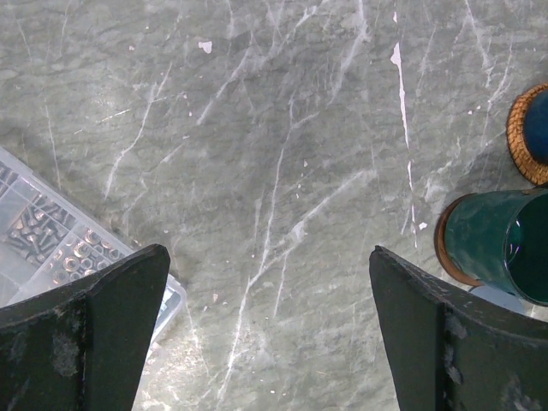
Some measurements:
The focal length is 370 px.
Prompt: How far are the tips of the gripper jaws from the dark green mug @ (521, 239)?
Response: approx 0.313 meters

